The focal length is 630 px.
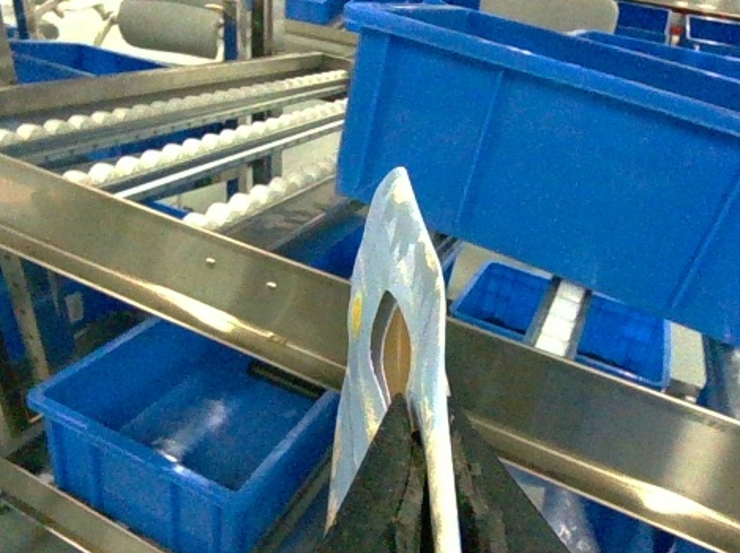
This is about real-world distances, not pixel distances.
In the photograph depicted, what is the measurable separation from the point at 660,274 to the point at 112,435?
0.69 m

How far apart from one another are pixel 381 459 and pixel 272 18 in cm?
122.1

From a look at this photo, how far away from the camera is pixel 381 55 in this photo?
0.54 m

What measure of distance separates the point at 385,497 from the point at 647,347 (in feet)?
4.19

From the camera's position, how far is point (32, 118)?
788 millimetres

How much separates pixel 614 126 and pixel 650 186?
56 millimetres

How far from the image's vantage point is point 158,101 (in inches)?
35.67

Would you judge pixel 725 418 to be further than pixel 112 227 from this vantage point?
No

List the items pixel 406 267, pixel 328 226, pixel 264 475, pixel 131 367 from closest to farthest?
1. pixel 406 267
2. pixel 328 226
3. pixel 264 475
4. pixel 131 367

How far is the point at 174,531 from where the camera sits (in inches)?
32.81

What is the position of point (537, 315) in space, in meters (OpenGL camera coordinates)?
(0.141, -0.033, -0.535)

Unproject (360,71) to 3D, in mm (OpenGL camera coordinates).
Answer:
(-8, 181, -552)

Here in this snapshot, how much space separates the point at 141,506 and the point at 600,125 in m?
0.74

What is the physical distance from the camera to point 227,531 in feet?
2.57

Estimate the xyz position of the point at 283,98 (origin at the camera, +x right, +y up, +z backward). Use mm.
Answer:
(-153, 317, -1109)

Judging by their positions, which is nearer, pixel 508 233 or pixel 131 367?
pixel 508 233

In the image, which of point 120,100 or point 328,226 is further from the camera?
point 120,100

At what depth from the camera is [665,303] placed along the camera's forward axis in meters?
0.53

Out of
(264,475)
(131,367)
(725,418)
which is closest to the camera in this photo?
(725,418)

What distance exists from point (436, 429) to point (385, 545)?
2.0cm

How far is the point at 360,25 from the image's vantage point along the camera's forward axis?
1.728ft

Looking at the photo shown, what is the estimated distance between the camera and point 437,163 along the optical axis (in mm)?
559

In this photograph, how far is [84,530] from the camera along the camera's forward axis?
905 millimetres
